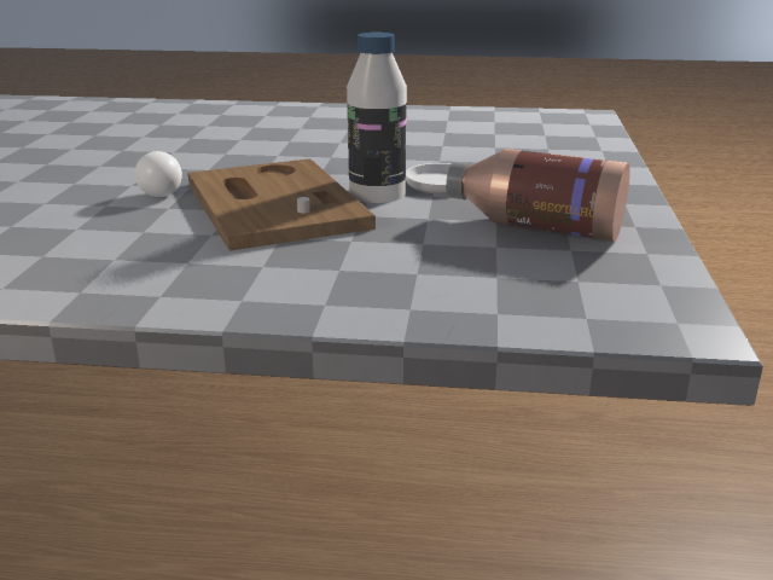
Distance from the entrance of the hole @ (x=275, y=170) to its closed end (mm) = 5 mm
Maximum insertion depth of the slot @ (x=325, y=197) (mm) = 6 mm
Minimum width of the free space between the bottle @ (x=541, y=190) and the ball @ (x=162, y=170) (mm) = 236 mm
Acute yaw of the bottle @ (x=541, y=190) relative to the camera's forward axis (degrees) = 65°
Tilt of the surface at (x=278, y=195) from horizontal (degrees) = 0°
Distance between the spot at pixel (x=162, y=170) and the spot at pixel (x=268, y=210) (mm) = 113 mm
